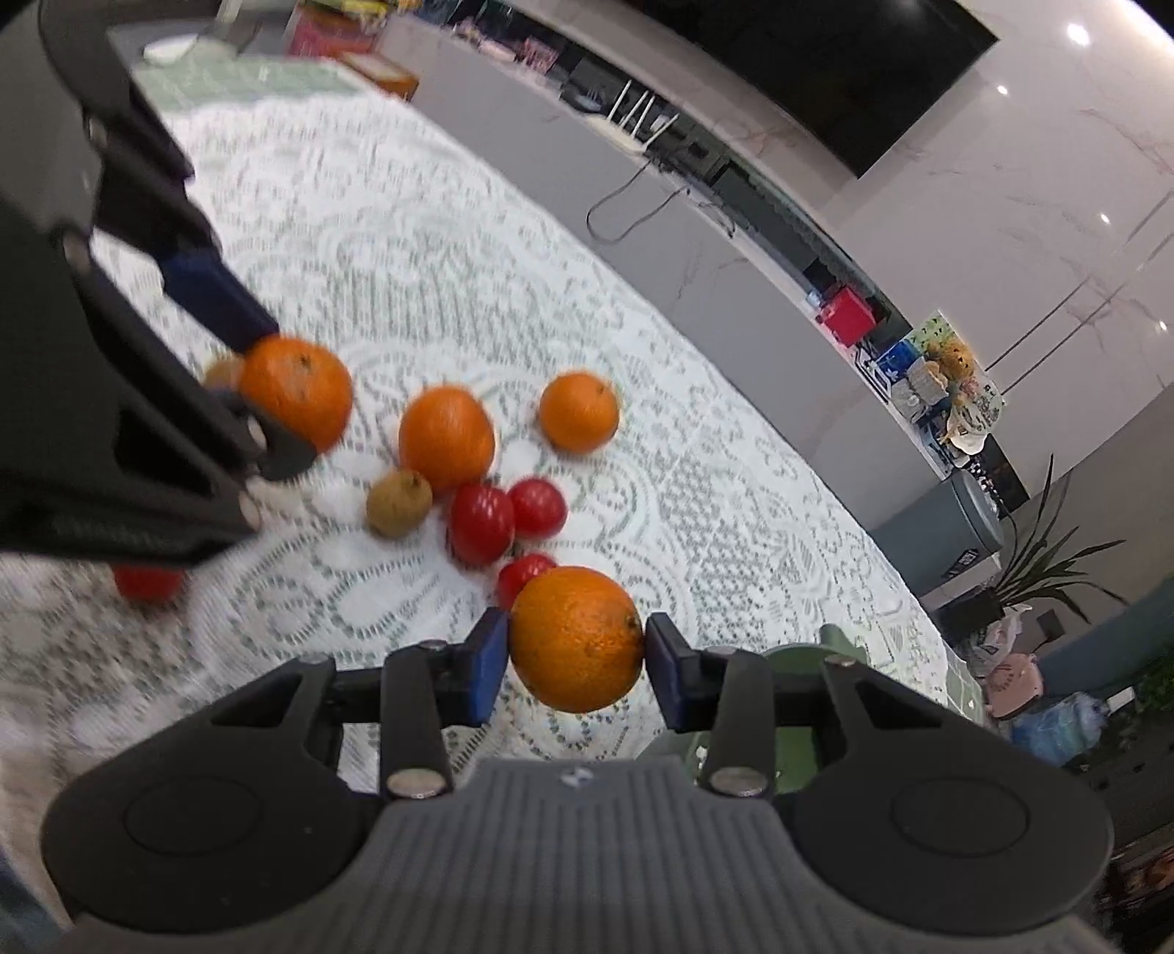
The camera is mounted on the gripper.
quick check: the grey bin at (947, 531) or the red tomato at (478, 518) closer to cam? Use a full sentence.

Between the grey bin at (947, 531) and the red tomato at (478, 518), the one more in the foreground is the red tomato.

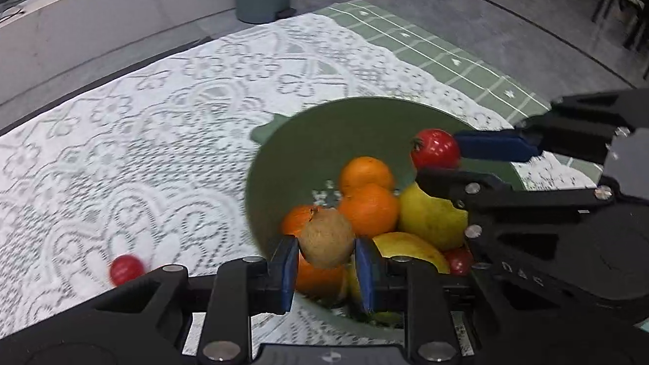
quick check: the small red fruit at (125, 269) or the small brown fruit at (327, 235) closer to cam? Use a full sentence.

Between the small red fruit at (125, 269) and the small brown fruit at (327, 235), the one more in the foreground is the small brown fruit.

